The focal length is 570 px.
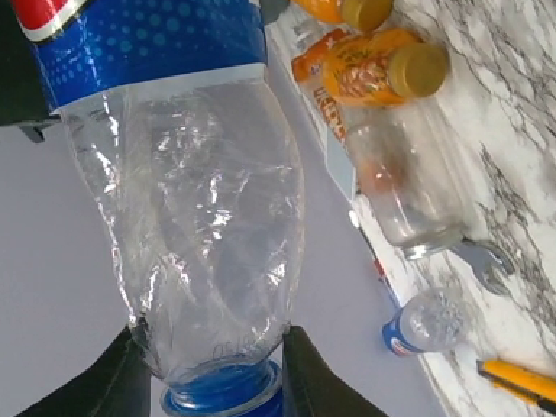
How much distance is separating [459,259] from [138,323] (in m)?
0.488

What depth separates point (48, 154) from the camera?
77.5cm

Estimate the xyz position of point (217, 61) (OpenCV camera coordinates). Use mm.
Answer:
(-10, -25, 99)

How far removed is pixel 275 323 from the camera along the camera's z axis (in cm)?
12.1

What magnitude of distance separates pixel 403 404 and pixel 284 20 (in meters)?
0.529

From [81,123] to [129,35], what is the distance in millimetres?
18

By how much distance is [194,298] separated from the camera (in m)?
0.109

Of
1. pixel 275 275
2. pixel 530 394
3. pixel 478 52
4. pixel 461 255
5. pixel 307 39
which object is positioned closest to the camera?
pixel 275 275

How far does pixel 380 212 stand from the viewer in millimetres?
523

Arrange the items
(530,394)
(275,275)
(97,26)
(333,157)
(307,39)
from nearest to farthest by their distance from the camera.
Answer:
(97,26) < (275,275) < (530,394) < (307,39) < (333,157)

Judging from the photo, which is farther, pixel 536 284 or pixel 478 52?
pixel 536 284

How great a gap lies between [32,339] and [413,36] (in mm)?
581

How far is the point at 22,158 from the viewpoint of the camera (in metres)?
0.767

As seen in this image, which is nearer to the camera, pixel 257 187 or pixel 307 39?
pixel 257 187

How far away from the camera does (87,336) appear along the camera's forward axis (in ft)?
2.384

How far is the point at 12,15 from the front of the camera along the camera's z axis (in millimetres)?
176

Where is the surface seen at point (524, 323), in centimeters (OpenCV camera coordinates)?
(21.2, 10.0, 49.1)

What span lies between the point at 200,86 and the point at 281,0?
0.621 metres

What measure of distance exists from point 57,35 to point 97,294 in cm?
69.1

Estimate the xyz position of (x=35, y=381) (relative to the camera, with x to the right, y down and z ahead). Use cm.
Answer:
(-31.6, 22.5, 70.2)

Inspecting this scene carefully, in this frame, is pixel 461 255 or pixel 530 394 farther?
pixel 461 255

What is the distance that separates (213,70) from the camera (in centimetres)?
9.9

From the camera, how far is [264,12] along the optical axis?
0.683 meters
